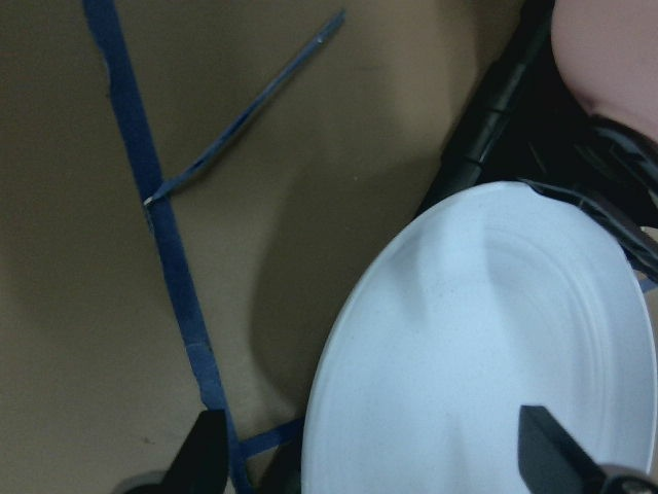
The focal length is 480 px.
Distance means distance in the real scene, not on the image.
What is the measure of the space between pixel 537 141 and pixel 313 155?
0.320 ft

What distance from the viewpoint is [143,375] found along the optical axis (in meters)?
0.197

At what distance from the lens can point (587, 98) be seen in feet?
0.576

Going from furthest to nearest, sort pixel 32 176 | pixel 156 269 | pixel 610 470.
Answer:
pixel 610 470 > pixel 156 269 > pixel 32 176

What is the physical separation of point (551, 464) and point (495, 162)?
12.7 cm

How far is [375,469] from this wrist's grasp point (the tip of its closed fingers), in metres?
0.060

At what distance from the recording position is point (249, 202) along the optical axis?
196 mm

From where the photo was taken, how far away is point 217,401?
0.692 feet

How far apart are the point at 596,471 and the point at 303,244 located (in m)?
0.134

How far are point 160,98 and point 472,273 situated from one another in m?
0.148

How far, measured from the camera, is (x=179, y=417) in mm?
206

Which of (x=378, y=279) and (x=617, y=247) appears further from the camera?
(x=617, y=247)

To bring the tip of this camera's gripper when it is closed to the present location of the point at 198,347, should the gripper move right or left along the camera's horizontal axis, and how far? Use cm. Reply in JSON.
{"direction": "left", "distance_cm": 6.9}

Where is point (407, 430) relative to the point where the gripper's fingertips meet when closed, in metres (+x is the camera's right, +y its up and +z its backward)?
(0.022, -0.024, -0.054)

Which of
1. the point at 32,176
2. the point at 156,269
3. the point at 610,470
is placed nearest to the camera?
the point at 32,176

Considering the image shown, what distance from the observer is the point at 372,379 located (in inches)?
7.84

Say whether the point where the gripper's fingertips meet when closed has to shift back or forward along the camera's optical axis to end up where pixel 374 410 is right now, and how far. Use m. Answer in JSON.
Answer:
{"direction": "forward", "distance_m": 0.043}

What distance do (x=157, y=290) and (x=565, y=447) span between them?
0.495 ft

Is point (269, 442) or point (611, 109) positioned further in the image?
point (269, 442)

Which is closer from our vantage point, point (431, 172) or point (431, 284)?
point (431, 284)

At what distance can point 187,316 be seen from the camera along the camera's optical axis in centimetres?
19.8

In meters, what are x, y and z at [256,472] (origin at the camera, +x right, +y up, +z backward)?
(-0.035, -0.106, -0.225)

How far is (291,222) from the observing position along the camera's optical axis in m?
0.205

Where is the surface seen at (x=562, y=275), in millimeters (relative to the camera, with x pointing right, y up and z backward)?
(113, -13, -234)

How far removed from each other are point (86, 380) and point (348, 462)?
0.358ft

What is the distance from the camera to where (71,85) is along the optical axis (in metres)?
0.165

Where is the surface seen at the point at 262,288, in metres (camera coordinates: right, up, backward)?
(-0.030, -0.017, -0.207)
